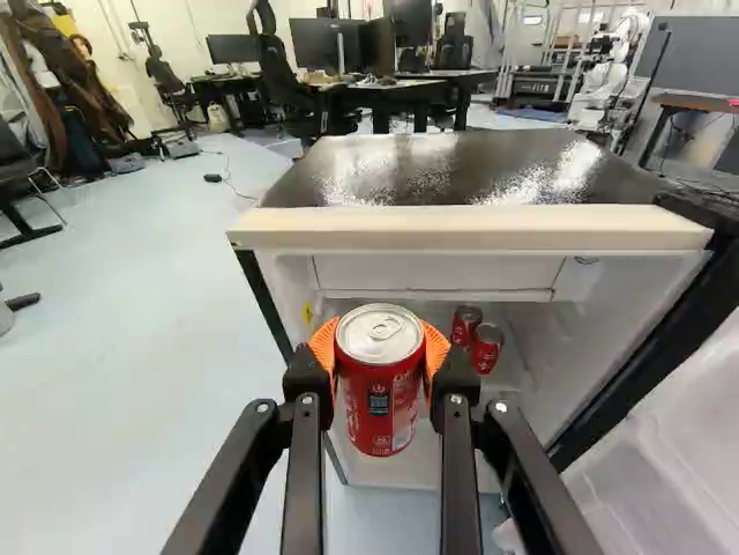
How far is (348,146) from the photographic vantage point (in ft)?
1.55

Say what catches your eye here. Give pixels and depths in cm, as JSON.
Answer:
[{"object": "red can", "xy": [379, 399], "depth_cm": 17.4}]

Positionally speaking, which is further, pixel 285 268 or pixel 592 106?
pixel 592 106

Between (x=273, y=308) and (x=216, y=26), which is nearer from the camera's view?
(x=273, y=308)

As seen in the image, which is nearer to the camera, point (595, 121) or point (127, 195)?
point (595, 121)

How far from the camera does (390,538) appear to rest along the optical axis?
0.69m

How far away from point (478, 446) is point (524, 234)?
0.613 feet

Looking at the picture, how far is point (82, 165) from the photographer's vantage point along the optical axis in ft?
9.75

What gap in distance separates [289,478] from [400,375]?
0.277 ft

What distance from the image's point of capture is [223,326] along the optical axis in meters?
1.28

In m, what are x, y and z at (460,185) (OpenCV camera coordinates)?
(0.091, -0.121, 0.318)

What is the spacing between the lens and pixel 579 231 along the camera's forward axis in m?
0.23

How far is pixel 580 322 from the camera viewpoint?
401 millimetres

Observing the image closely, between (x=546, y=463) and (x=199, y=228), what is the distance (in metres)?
2.48

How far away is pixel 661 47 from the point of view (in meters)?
2.01

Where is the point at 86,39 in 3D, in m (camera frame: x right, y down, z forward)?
(-2.822, -2.393, 2.425)

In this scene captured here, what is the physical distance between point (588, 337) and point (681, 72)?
3302 millimetres

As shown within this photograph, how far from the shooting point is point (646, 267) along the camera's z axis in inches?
11.14
